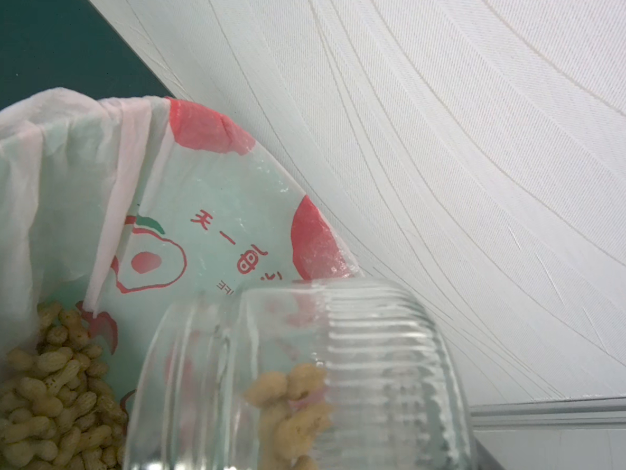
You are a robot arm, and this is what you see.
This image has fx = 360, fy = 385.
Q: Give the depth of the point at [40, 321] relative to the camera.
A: Roughly 0.231 meters from the viewpoint.
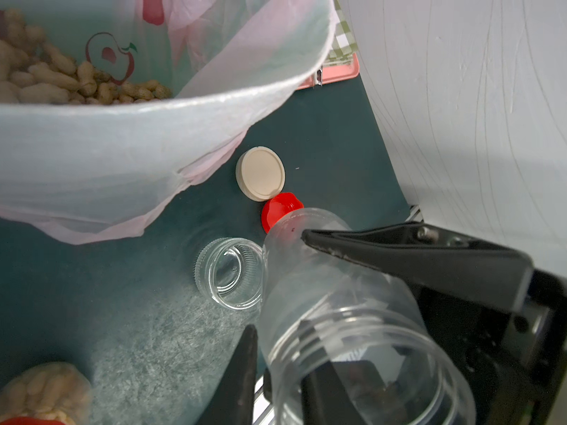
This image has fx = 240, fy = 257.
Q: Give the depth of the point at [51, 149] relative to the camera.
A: Roughly 0.066 meters from the viewpoint.
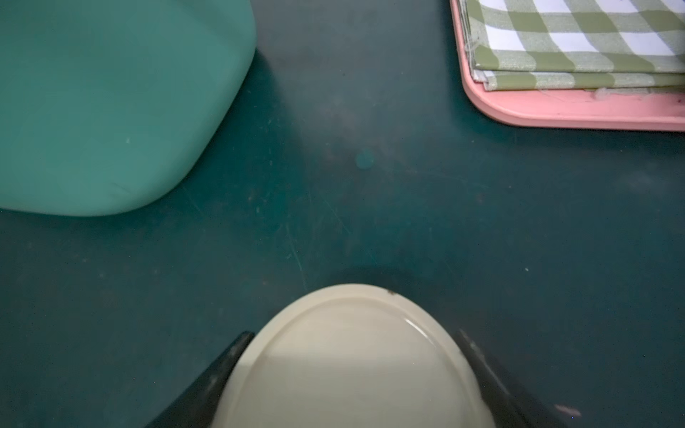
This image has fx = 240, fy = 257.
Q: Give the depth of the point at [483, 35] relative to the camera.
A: Roughly 0.170 meters from the viewpoint.
